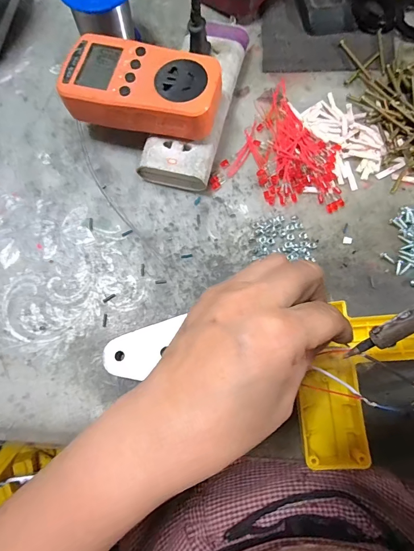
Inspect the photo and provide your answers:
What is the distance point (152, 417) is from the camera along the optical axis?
0.149m

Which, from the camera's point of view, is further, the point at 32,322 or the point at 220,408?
the point at 32,322

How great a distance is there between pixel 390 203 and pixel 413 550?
321 millimetres

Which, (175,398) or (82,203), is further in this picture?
(82,203)

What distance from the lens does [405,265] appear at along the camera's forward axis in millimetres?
293

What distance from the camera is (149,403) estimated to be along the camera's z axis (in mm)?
154

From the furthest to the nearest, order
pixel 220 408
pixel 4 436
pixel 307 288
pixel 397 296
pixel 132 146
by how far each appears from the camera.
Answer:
pixel 132 146, pixel 397 296, pixel 4 436, pixel 307 288, pixel 220 408

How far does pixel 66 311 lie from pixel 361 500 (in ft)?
1.065

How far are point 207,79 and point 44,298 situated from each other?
0.731 feet

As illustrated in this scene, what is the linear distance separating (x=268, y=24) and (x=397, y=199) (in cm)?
23.2

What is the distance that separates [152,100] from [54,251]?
0.150 m

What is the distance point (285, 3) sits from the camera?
36.3 centimetres

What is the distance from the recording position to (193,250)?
0.294 m

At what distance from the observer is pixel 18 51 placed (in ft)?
1.126

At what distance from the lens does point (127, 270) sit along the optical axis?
0.287 meters

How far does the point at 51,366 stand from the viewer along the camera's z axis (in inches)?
10.47

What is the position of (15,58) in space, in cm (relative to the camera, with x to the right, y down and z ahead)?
(-19.6, -22.3, 34.0)

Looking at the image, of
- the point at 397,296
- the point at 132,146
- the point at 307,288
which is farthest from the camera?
the point at 132,146

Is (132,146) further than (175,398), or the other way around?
(132,146)

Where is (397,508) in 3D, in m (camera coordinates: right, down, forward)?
(0.189, 0.231, 0.330)

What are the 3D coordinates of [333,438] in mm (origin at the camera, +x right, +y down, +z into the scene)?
(95, 123, 249)

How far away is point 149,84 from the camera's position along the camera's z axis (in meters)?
0.262

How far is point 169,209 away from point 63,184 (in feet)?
0.334
